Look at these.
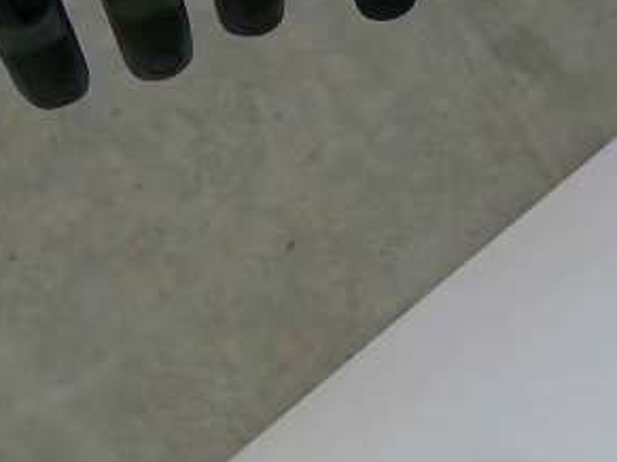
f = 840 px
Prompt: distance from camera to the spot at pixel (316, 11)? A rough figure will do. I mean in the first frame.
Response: 64 cm

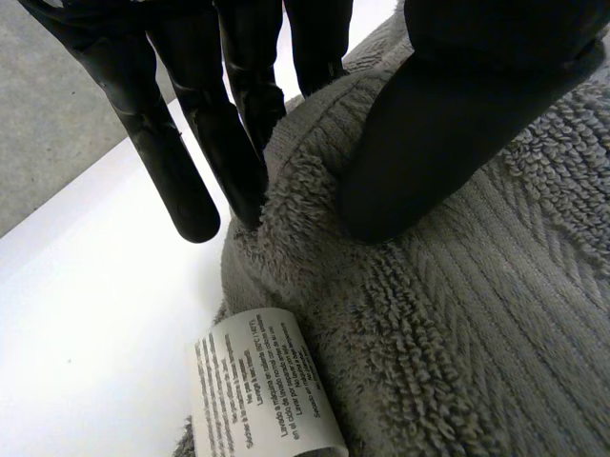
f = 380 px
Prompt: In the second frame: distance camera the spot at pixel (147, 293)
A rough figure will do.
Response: 29 cm

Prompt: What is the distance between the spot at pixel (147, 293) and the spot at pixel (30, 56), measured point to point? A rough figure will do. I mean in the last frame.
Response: 40 cm

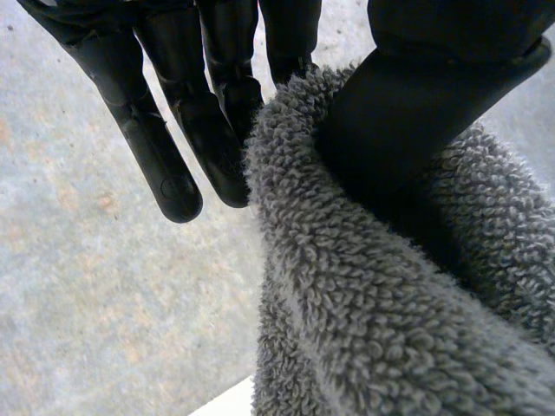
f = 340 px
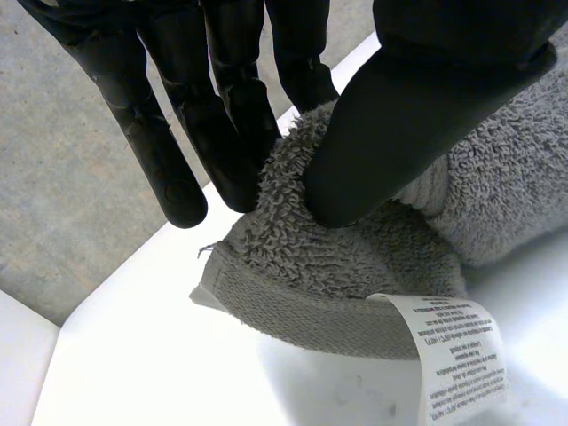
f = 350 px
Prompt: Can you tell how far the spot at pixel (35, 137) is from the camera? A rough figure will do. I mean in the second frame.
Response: 51 cm

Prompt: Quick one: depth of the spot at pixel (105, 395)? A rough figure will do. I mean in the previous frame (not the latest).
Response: 57 cm

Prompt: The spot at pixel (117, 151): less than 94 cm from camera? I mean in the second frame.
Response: Yes

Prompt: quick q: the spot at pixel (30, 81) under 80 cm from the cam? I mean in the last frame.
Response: Yes

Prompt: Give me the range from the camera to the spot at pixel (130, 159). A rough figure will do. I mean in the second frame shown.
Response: 50 cm

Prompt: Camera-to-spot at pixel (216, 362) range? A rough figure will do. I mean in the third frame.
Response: 63 cm

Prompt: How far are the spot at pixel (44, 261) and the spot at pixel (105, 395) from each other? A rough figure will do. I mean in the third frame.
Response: 25 cm

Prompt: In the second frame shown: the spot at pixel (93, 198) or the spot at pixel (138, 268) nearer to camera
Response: The spot at pixel (138, 268)

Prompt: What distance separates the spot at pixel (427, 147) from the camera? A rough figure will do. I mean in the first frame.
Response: 66 cm

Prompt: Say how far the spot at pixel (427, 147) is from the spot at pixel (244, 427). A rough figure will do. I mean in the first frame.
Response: 26 cm

